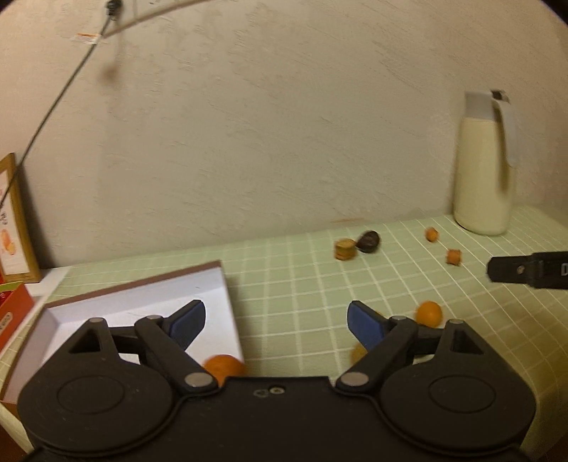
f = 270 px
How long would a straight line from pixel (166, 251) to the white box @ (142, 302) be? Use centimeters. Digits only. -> 20.1
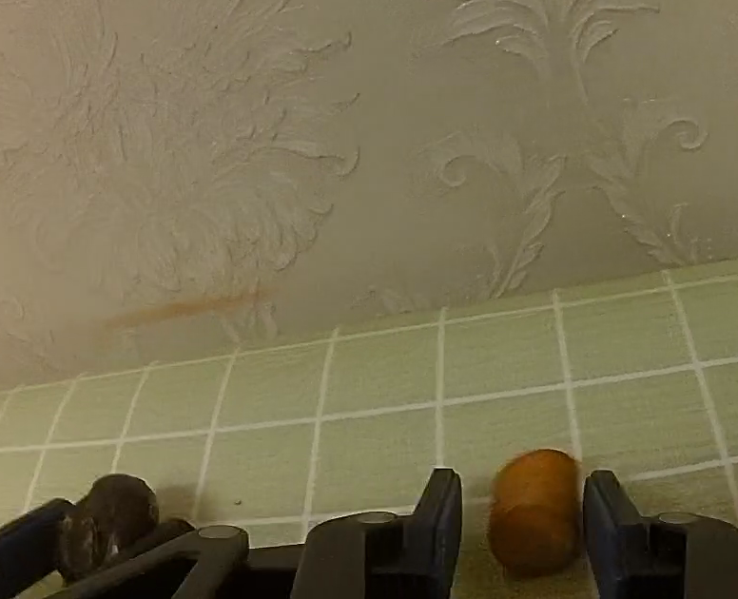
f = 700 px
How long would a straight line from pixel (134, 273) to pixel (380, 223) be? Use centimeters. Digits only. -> 9.8
